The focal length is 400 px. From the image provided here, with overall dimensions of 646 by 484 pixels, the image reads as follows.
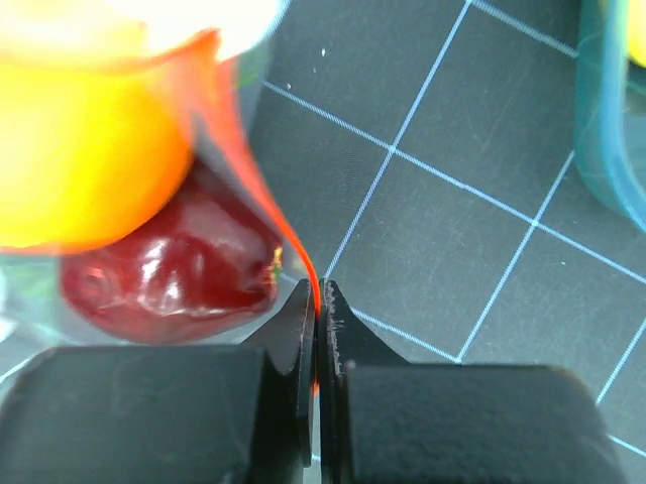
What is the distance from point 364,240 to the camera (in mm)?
267

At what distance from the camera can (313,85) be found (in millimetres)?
257

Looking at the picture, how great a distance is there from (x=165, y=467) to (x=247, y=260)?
0.124 metres

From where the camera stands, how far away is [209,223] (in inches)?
5.89

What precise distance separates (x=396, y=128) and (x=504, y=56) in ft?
0.276

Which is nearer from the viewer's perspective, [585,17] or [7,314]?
[585,17]

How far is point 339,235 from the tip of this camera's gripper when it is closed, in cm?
12.0

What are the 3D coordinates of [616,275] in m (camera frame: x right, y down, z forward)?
(0.201, 0.024, 0.270)

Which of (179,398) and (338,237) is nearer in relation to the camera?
(179,398)

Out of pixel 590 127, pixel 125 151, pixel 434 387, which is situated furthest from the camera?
pixel 590 127

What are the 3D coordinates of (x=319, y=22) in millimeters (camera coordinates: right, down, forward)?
(-3, -141, 253)

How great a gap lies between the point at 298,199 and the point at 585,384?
23.9 centimetres

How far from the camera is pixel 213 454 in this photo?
36 millimetres

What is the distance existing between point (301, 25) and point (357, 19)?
0.120 ft

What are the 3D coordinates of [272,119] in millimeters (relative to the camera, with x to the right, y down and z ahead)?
(-34, -80, 259)

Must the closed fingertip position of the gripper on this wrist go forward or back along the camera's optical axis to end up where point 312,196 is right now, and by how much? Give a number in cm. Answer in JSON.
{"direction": "forward", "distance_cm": 11.4}

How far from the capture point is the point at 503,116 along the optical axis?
259mm

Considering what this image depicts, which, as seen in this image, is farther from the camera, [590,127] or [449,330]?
[449,330]

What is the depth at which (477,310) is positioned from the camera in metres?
0.272

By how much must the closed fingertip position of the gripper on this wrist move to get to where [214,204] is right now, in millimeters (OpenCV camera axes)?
(-39, -32, 2)

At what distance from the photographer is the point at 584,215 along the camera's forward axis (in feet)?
0.872

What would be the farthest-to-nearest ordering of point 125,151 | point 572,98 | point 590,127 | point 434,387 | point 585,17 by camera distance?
point 572,98, point 585,17, point 590,127, point 125,151, point 434,387

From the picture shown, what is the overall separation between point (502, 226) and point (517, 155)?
4.8cm

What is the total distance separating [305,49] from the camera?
0.836 feet

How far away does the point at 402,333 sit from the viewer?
0.896 feet

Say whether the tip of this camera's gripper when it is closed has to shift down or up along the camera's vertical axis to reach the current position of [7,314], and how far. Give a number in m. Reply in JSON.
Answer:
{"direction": "down", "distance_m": 0.030}

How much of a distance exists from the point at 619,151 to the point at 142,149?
0.690ft
